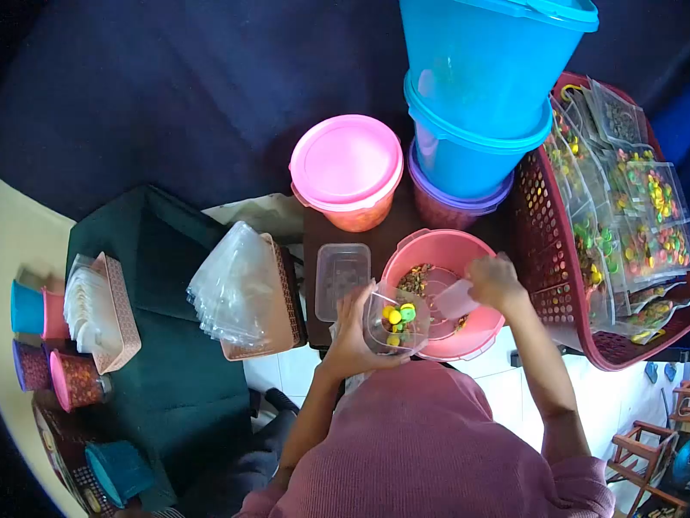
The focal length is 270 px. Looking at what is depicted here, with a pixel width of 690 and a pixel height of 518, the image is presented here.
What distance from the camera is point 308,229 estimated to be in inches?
25.00

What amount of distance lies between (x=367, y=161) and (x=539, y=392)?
1.491 ft

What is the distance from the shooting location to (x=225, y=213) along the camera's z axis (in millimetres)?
952

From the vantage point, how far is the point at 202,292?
64.4 cm

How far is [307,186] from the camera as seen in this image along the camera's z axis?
1.516 ft

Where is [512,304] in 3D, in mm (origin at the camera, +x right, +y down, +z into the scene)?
(195, 56, 262)

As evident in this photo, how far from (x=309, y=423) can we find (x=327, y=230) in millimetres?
422

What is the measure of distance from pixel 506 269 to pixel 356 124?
1.213 ft

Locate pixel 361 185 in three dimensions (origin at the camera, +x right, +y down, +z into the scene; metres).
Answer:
(0.028, -0.126, 0.445)

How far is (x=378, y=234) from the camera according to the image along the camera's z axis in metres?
0.606

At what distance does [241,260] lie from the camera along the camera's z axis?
673 millimetres

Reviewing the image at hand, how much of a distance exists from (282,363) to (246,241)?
2.684 ft

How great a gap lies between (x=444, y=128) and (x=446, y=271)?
374mm

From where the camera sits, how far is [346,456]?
0.698ft

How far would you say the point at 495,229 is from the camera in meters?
1.028

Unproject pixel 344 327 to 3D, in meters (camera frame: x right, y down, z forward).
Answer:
(-0.001, 0.088, 0.334)

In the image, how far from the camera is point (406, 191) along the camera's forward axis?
0.582 meters
